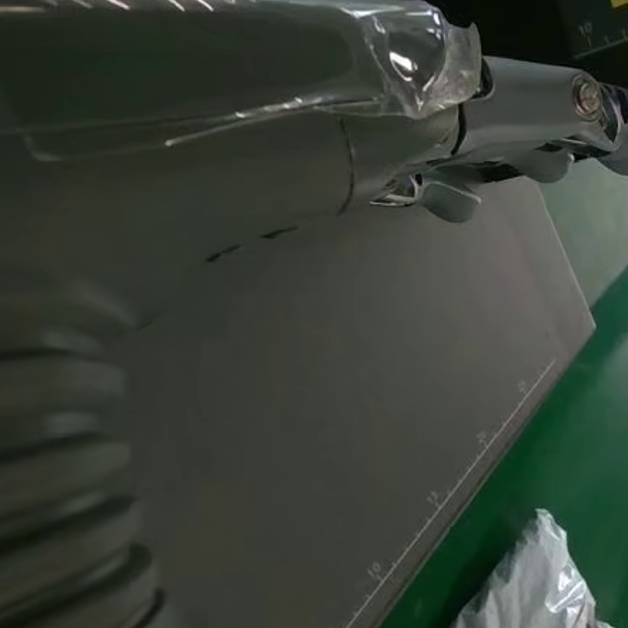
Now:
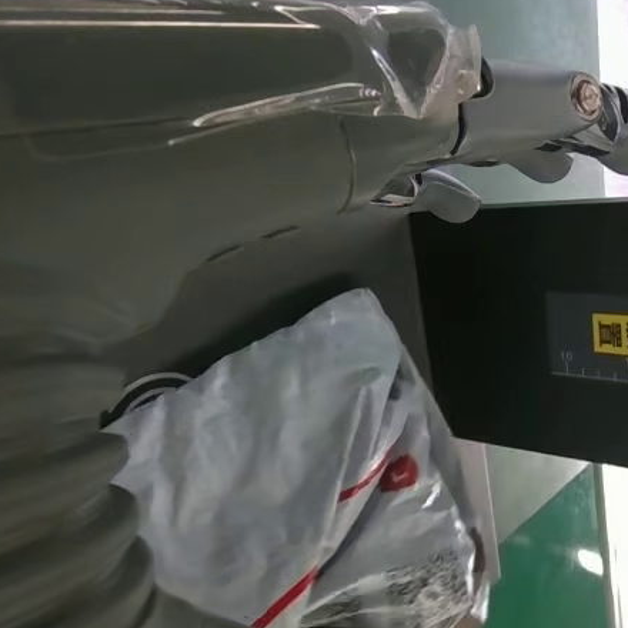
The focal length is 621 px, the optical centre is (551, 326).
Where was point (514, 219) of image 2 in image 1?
out of view
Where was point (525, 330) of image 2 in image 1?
[535, 18]
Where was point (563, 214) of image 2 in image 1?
out of view
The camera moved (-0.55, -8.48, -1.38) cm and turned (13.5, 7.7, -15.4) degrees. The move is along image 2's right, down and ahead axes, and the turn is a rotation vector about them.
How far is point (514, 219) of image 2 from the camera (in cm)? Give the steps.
In image 1: out of view, so can't triangulate
Estimated depth ≈ 34.1 cm
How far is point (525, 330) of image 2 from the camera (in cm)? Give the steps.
In image 1: (535, 18)
Lens distortion: small
Without the rotation = (535, 18) rotated by (-13.5, -7.7, 15.4) degrees = (514, 177)
Disparity in y = 177 - 330 = -153 px
Pixels from centre = 177 - 326 = -149 px
Depth = (focal length × move down - pixels from centre × move ahead) / disparity = (621 × (-8.48) - (-149) × (-1.38)) / (-153) = (-5266.08 - 205.62) / (-153) = -5471.7 / (-153) = 35.8 cm
